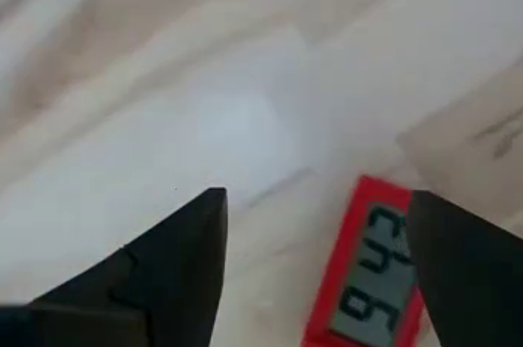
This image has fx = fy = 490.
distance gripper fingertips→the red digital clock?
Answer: 7.4 centimeters
